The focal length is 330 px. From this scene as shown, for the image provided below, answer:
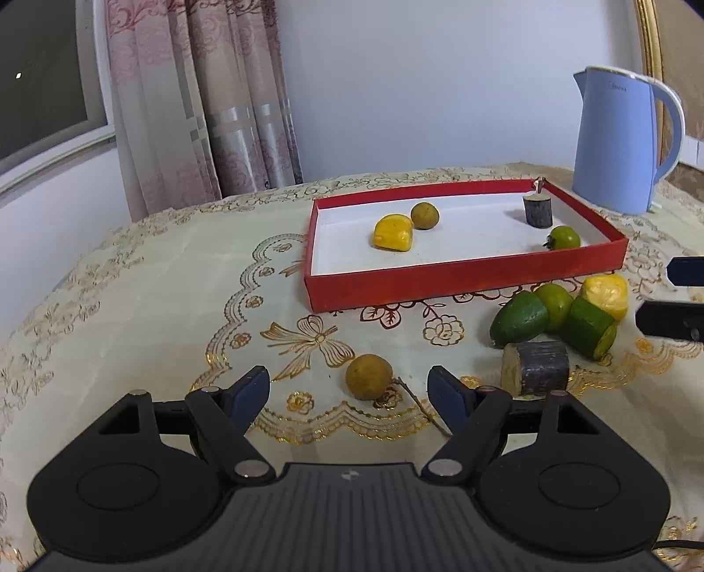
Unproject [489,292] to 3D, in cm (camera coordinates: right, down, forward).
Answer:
(11.6, 0.0, 25.5)

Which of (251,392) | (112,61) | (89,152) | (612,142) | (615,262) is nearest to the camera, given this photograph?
(251,392)

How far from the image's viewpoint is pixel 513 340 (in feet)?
0.64

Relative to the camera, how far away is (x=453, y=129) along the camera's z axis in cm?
101.7

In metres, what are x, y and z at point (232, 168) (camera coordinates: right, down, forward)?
(-0.325, -0.347, 0.834)

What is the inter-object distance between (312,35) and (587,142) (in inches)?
41.74

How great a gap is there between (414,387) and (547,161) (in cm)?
114.4

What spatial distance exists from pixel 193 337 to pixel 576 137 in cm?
125.2

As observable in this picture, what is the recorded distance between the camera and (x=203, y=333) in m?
0.26

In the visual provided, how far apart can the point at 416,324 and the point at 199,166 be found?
771 millimetres

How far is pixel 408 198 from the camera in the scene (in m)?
0.40

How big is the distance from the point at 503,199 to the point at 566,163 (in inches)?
33.69

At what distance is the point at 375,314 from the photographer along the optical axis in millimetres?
254

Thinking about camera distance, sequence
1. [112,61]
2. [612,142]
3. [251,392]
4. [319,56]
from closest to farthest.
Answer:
[251,392], [612,142], [112,61], [319,56]

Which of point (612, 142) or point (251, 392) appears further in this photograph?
point (612, 142)

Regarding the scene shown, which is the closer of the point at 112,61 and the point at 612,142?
the point at 612,142

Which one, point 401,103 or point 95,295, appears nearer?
point 95,295

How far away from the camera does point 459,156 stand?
1.07m

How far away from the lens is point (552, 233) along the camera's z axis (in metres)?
0.27

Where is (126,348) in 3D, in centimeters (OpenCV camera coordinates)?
(-20.6, 5.1, 25.1)

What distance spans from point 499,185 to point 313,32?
1054 mm

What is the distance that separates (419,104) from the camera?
3.304ft

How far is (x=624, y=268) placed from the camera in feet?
0.83
